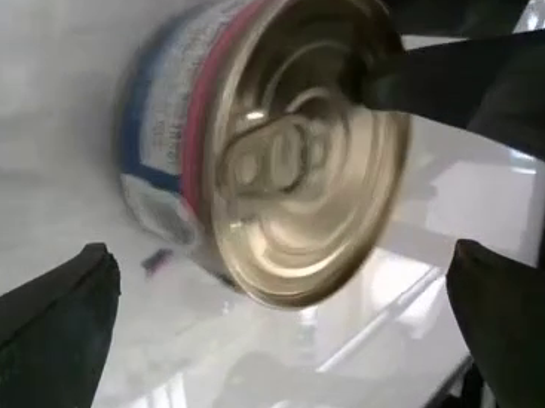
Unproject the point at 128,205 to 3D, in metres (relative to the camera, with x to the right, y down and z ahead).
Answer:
(-0.045, 0.000, 0.148)

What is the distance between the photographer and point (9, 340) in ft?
0.204

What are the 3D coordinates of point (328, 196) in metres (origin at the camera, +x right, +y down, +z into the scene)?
(0.018, -0.003, 0.157)

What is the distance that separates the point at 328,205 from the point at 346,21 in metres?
0.057

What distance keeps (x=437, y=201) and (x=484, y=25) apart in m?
0.169

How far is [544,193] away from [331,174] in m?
0.470

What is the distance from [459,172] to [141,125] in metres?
0.277

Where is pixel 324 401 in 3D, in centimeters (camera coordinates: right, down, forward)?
(2.9, 11.2, 27.9)

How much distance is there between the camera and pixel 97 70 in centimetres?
13.0

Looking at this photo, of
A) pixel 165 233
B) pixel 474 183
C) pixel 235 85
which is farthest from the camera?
pixel 474 183

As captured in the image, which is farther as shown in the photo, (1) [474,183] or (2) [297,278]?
(1) [474,183]

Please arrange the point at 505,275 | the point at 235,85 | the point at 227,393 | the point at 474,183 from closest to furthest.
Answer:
the point at 505,275, the point at 235,85, the point at 227,393, the point at 474,183

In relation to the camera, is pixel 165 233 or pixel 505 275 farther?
pixel 165 233

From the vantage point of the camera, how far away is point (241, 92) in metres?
0.118

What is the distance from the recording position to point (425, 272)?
346 mm

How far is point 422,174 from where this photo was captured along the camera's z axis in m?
0.305

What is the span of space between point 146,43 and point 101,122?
28 millimetres

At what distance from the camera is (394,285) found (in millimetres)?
314

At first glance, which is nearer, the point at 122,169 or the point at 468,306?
the point at 468,306

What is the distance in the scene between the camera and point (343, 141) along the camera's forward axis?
15.6 centimetres

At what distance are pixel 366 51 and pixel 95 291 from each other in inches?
4.22

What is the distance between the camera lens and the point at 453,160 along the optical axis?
13.25 inches

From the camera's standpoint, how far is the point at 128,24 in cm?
13.4
